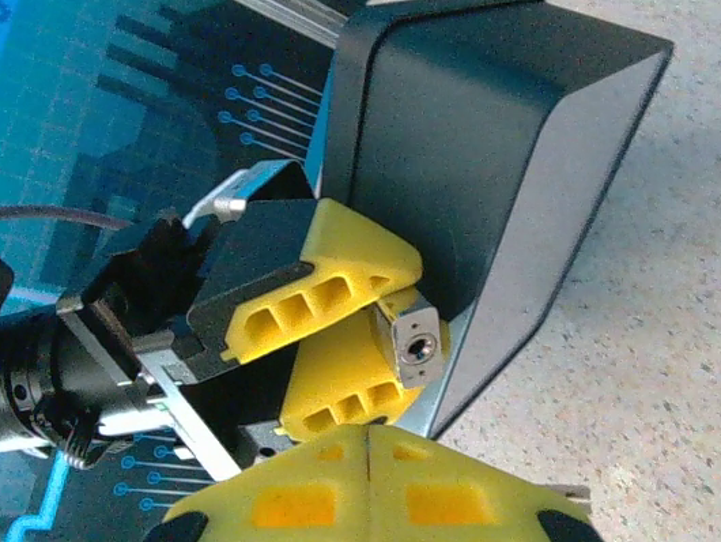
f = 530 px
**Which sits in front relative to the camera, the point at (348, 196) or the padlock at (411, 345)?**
The padlock at (411, 345)

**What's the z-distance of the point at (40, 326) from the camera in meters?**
0.195 m

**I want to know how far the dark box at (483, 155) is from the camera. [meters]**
0.153 m

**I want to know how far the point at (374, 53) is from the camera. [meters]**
0.164 m

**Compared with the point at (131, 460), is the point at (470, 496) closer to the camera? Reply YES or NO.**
YES

